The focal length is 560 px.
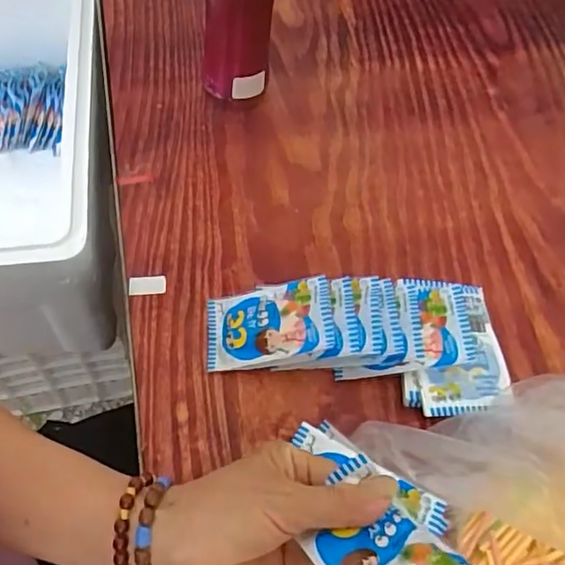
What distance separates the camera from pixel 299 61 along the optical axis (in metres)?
0.645

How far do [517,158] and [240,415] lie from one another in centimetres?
38.8

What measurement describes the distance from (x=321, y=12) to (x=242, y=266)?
0.376 meters

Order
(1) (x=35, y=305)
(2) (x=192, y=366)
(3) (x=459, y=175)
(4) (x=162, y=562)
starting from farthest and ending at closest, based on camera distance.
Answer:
(3) (x=459, y=175) > (1) (x=35, y=305) > (2) (x=192, y=366) > (4) (x=162, y=562)

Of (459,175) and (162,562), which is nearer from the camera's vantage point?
(162,562)

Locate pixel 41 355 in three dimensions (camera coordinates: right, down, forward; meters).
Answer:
(-0.373, 0.112, 0.828)

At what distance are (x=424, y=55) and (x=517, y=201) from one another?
0.208 meters

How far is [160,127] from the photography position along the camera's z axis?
572 mm

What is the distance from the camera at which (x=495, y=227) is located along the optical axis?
0.557 m

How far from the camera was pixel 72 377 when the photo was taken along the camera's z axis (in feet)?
2.962

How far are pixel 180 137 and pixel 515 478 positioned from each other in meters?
0.421

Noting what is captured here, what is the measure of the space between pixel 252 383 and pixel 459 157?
32.4cm

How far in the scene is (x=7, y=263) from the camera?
0.462 m

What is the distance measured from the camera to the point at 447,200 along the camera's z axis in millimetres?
566

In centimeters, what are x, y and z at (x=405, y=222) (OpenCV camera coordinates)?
(11.2, -5.9, 54.9)

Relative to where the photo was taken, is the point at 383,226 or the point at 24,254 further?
the point at 383,226

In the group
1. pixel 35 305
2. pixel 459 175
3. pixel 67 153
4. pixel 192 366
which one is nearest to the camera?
pixel 192 366

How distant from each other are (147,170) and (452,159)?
309mm

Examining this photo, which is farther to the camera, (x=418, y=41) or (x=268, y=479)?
(x=418, y=41)

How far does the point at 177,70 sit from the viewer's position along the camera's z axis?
619mm

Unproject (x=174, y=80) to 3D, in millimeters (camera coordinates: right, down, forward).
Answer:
(-125, -231, 617)

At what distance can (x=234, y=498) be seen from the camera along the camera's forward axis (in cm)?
28.9

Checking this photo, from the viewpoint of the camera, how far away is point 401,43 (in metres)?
0.668
